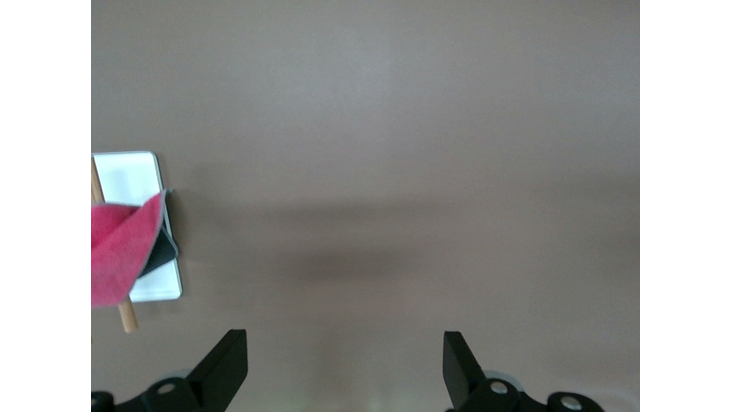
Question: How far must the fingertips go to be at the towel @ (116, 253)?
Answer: 41.3 cm from the fingertips.

